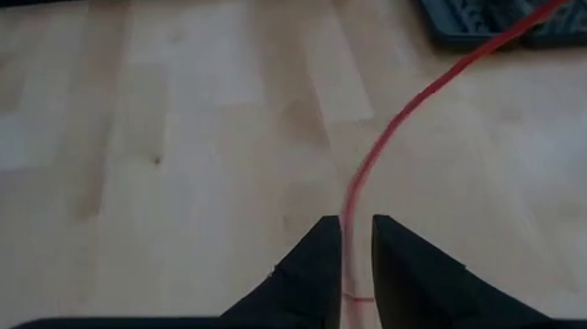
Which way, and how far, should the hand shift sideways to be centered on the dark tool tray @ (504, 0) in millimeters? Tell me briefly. I'd say 181mm right.
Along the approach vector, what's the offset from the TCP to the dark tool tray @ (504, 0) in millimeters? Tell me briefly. Roughly 358mm.
